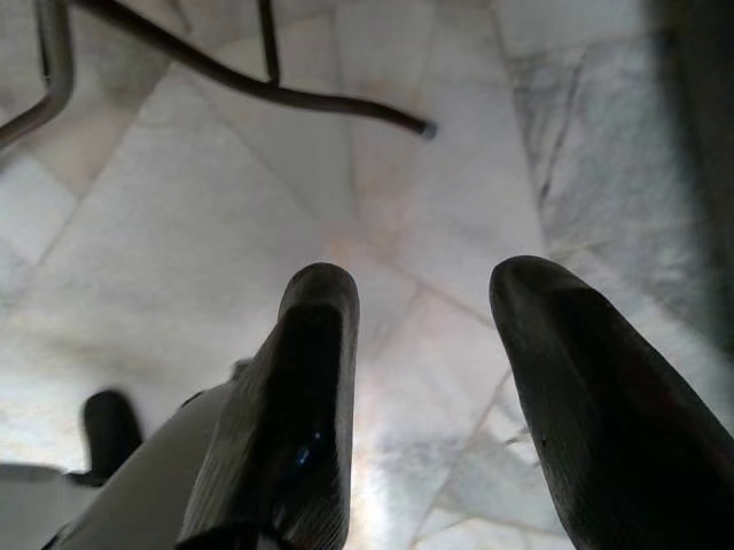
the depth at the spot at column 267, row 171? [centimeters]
It's roughly 64.6 centimetres from the lens.
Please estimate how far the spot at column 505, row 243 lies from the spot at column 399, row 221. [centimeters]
Just about 15.3 centimetres.
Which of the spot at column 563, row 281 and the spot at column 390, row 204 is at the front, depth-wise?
The spot at column 563, row 281, it seems.
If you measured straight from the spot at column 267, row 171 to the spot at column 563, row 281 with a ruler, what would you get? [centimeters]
Estimated: 60.7 centimetres.
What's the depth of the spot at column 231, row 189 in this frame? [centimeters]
64.2 centimetres.
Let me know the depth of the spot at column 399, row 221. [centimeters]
Around 65.2 centimetres.
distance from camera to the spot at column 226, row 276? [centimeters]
63.3 centimetres from the camera.
